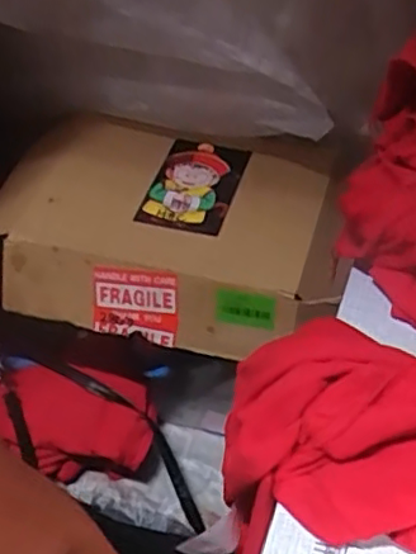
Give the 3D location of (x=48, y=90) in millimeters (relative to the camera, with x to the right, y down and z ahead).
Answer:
(-156, -183, 713)

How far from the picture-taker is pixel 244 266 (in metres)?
0.596

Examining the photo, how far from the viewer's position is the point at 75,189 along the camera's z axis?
2.170 ft

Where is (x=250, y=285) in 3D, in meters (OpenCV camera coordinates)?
(0.035, 0.007, 0.587)

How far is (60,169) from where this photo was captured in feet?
2.232

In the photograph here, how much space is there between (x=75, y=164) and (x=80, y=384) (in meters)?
0.224

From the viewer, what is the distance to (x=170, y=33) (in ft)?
2.076

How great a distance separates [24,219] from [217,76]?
214 millimetres

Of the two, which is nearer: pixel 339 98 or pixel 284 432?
pixel 284 432

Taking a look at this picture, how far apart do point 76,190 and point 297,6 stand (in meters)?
0.260

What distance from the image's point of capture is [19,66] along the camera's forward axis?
70.6 cm

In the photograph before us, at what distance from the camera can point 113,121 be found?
71.5 centimetres

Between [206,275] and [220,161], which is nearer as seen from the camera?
[206,275]

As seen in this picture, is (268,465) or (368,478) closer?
(368,478)

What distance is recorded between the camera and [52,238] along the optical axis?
24.63 inches

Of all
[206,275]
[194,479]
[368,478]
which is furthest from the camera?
[194,479]

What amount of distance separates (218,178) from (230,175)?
0.037 feet

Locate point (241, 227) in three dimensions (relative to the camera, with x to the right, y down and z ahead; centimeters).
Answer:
(3.0, -4.4, 63.6)

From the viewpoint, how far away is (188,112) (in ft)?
2.249

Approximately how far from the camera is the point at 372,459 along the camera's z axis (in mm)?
342

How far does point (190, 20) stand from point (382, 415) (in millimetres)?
419

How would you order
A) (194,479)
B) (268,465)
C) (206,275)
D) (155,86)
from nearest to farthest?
(268,465), (206,275), (155,86), (194,479)

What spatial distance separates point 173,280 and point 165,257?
0.070ft
